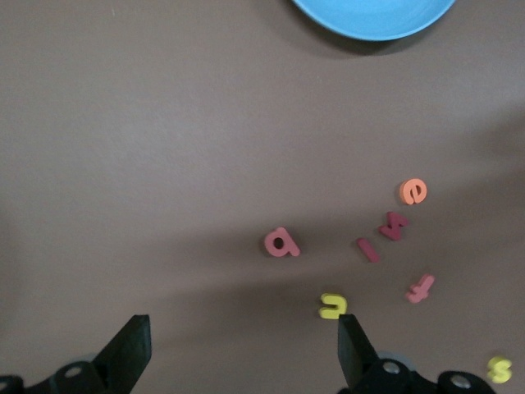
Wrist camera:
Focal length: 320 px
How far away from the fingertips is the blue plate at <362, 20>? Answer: 11.1 inches
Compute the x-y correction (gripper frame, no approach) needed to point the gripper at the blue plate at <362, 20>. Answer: right by 4.0 inches, then up by 8.6 inches
